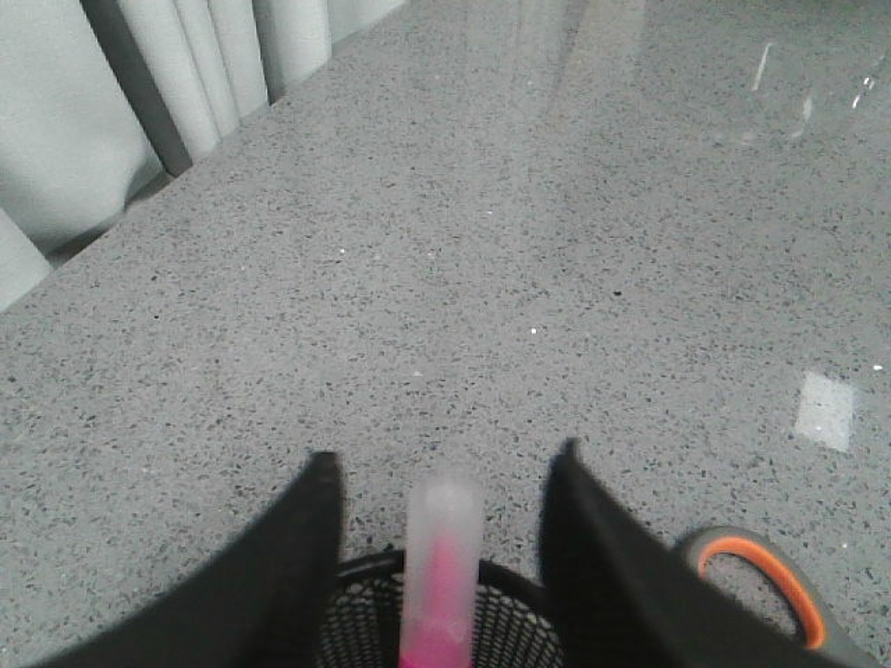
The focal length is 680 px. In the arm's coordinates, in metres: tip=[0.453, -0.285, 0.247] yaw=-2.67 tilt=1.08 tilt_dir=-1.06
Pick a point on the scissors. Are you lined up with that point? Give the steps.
Scissors: at (827, 639)
Going straight down, the gripper lands at: (449, 562)
Error right in the picture ≈ 0.120 m
Error up in the picture ≈ 0.017 m (as if seen from straight overhead; perspective puts the point's pixel below the landing spot)
Picture right, in the arm's axes = (cos(yaw), sin(yaw)) = (cos(-2.67), sin(-2.67)) = (-0.891, -0.454)
Picture up, in the arm's axes = (-sin(yaw), cos(yaw)) = (0.454, -0.891)
Move = error right × picture right + error up × picture up = 0.120 × (-0.891, -0.454) + 0.017 × (0.454, -0.891) = (-0.099, -0.070) m
Target = tip + move = (0.453, -0.285) + (-0.099, -0.070) = (0.354, -0.355) m
Distance to move = √((-0.099)² + (-0.070)²) = 0.121 m
Lined up (within 0.02 m)? 0.121 ≥ 0.02, so no
